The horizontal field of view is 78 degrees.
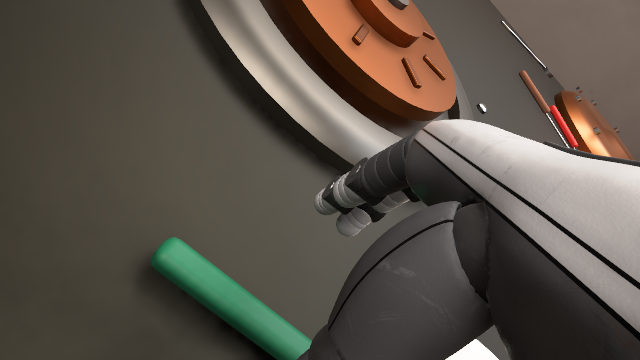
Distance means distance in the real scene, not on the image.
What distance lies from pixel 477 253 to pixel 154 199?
19.1 centimetres

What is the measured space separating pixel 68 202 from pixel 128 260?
0.132 ft

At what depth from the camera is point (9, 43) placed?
215mm

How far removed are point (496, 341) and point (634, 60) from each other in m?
2.081

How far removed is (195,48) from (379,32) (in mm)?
203

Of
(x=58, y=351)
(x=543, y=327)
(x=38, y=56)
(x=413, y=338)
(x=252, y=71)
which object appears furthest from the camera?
(x=252, y=71)

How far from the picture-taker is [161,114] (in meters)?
0.256

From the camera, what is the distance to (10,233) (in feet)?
0.570

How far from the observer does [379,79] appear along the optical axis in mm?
372

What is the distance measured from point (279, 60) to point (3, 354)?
24.8 centimetres

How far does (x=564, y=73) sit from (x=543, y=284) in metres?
2.304

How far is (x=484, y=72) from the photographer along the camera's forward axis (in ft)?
2.709

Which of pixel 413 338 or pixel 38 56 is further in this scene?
pixel 38 56

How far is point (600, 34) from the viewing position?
5.985ft

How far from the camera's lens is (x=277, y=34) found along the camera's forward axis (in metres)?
0.333

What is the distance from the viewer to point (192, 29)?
31.4cm

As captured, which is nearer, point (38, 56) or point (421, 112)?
point (38, 56)

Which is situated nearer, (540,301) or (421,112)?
(540,301)

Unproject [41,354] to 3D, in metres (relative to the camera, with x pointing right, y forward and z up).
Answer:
(-0.112, 0.161, -0.070)

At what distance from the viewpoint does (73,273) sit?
0.182 m

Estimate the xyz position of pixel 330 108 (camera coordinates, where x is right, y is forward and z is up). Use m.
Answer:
(0.009, 0.330, 0.059)

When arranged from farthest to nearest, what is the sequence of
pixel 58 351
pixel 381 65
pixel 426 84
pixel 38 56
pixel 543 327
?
pixel 426 84 → pixel 381 65 → pixel 38 56 → pixel 58 351 → pixel 543 327

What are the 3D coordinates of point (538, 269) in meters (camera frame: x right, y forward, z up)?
(0.034, 0.062, -0.014)
